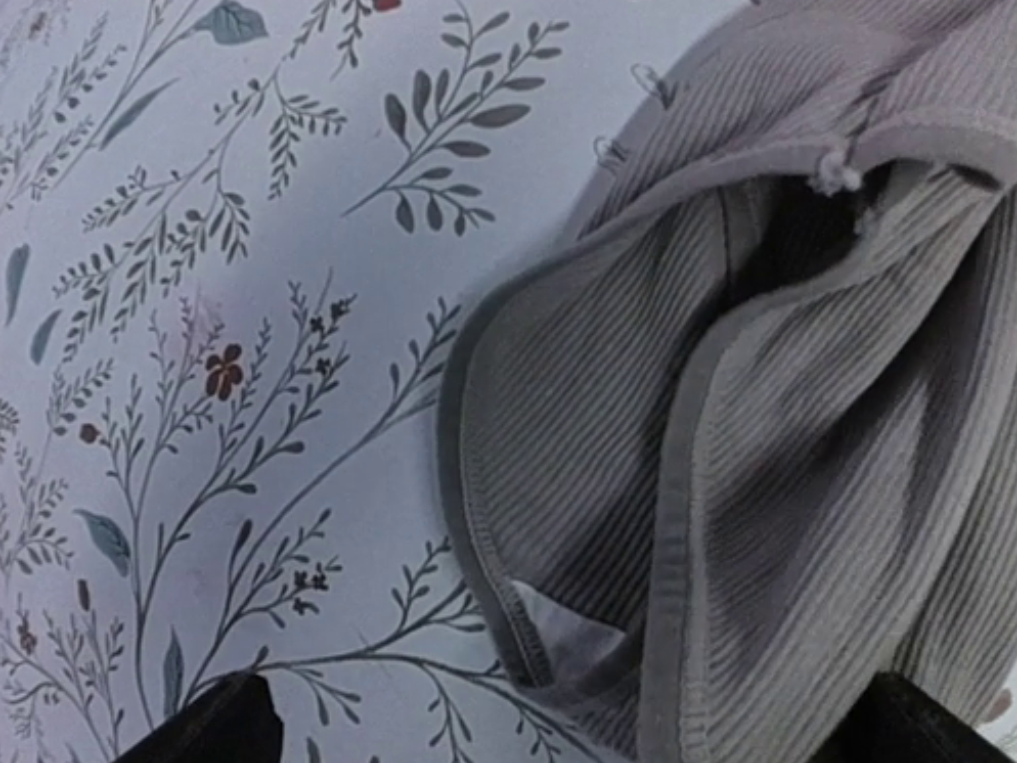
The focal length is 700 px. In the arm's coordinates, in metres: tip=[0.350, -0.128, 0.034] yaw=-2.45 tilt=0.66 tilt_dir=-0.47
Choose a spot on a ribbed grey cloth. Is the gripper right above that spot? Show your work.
Ribbed grey cloth: at (768, 438)
Where the gripper would land: (612, 668)
Offset right in the image: about 0.029 m
Offset up in the image: about 0.042 m
Image right, in the arm's axes = (cos(yaw), sin(yaw)) = (cos(-2.45), sin(-2.45)) = (-0.770, -0.638)
Image up, in the arm's axes = (-sin(yaw), cos(yaw)) = (0.638, -0.770)
Move = offset right * image right + offset up * image up = 0.029 * (-0.770, -0.638) + 0.042 * (0.638, -0.770) = (0.004, -0.051) m
Target = tip + move = (0.350, -0.128) + (0.004, -0.051) = (0.354, -0.179) m
Distance to move = sqrt(0.004^2 + (-0.051)^2) = 0.051 m
Lined up (within 0.02 m)? 0.051 >= 0.02, so no
